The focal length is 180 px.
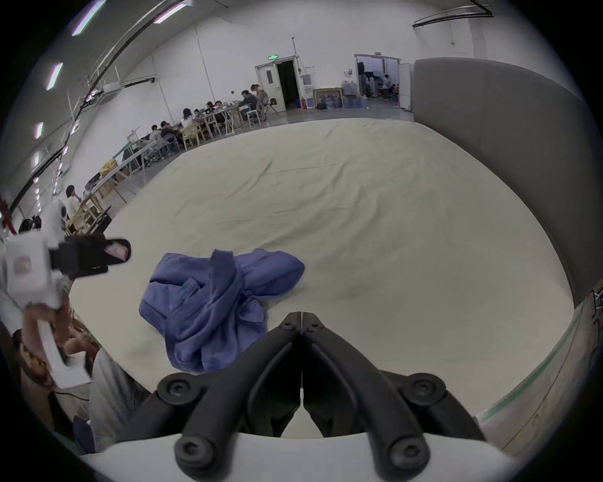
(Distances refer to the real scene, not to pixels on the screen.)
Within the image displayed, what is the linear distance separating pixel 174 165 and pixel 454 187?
1587 mm

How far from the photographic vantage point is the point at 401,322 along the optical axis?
192 millimetres

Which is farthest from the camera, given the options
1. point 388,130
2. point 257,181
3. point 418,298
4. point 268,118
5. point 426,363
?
point 268,118

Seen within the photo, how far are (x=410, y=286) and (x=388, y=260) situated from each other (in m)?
0.056

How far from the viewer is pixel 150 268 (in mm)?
332

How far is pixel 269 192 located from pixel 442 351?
47.7 centimetres

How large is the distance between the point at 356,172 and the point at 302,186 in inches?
6.35

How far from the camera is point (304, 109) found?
5.428 metres

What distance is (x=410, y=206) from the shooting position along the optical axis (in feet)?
1.103

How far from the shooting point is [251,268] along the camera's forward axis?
24.5cm

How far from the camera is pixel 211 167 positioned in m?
0.706

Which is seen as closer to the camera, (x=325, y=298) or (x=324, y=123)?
(x=325, y=298)

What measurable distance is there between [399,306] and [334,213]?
213 millimetres

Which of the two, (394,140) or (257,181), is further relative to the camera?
(394,140)

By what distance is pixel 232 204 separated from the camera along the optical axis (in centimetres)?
44.4

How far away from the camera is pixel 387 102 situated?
18.000 feet

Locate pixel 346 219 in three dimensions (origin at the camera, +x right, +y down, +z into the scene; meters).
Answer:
(0.087, -0.042, 0.335)

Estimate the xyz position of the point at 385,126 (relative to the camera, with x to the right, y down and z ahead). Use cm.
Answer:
(48.5, -66.5, 81.9)

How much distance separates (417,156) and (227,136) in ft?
16.283

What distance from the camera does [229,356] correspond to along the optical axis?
0.460 feet

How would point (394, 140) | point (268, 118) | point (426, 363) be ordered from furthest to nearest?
point (268, 118), point (394, 140), point (426, 363)

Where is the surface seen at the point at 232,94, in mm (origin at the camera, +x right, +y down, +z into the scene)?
(-2699, -5782, 5141)

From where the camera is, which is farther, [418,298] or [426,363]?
[418,298]
